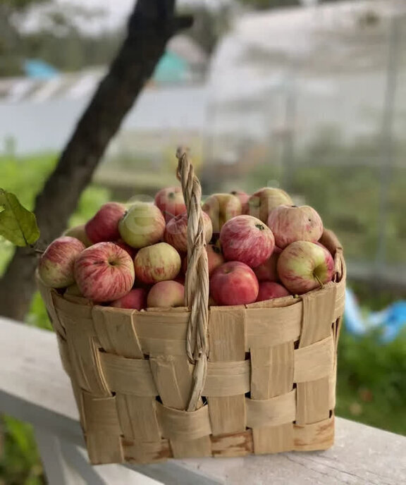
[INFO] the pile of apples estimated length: 31.8 centimeters
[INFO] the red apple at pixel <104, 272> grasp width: 6.4 centimeters
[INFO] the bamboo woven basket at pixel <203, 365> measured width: 32.8 centimeters
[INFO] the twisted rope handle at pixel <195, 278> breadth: 2.1 centimeters
